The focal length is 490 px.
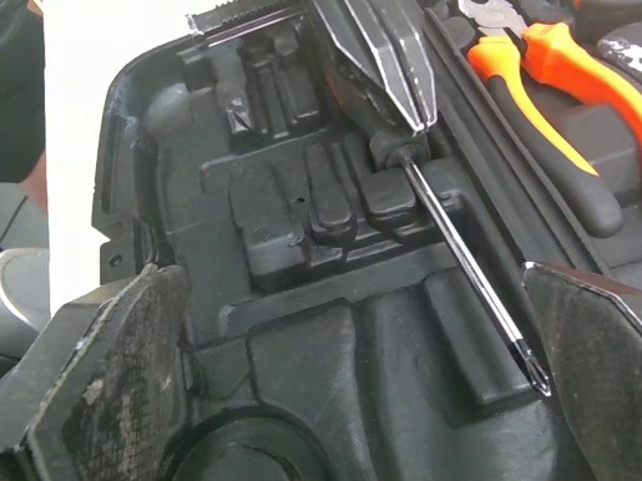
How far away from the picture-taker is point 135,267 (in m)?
0.168

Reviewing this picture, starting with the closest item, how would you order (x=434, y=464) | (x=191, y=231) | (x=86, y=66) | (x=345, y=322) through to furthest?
(x=434, y=464)
(x=345, y=322)
(x=191, y=231)
(x=86, y=66)

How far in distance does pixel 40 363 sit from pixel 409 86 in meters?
0.150

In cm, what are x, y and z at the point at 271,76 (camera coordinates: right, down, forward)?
(-2.5, -8.2, 24.1)

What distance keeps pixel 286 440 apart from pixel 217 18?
0.202 m

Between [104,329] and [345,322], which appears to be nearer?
[104,329]

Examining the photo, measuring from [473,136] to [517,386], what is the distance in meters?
0.095

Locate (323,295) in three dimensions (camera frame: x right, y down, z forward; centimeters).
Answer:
(0.1, 2.1, 18.4)

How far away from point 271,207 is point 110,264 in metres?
0.063

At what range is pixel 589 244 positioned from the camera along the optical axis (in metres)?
0.156

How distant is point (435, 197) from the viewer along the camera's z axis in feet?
0.583

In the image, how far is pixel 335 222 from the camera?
0.600 ft

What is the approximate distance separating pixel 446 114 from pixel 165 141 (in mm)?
136

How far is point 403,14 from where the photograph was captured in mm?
172

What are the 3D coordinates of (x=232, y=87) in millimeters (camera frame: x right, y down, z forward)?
(-44, -75, 236)

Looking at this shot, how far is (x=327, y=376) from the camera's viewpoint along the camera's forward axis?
15.5cm

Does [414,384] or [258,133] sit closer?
[414,384]

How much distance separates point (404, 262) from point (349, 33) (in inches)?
3.40

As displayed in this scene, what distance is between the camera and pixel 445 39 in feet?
0.698

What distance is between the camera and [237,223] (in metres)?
0.191

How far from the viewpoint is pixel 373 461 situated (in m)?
0.142

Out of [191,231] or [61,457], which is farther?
[191,231]

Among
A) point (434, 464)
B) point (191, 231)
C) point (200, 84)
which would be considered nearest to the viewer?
point (434, 464)
